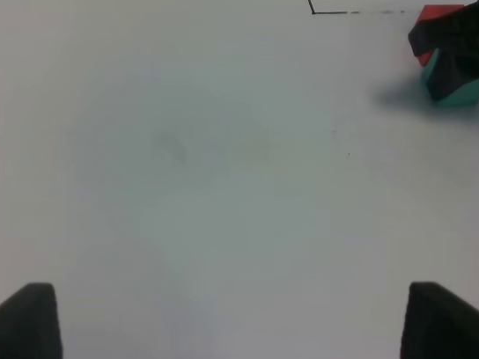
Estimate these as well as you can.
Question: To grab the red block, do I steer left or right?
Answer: right

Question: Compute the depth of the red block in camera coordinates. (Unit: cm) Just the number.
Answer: 48.6

